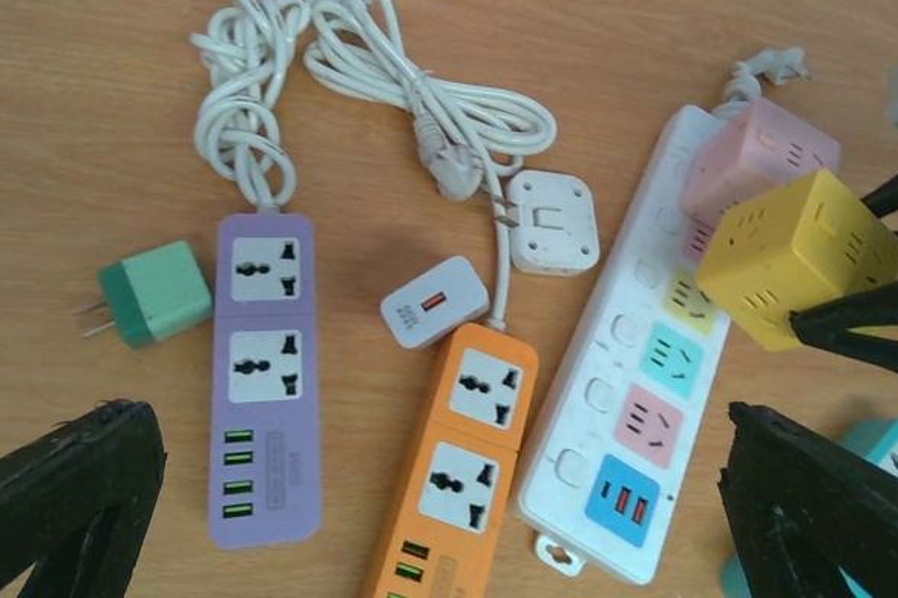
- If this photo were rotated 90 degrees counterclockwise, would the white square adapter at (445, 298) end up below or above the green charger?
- Above.
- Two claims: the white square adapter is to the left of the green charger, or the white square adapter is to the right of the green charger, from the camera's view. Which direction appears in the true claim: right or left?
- Right.
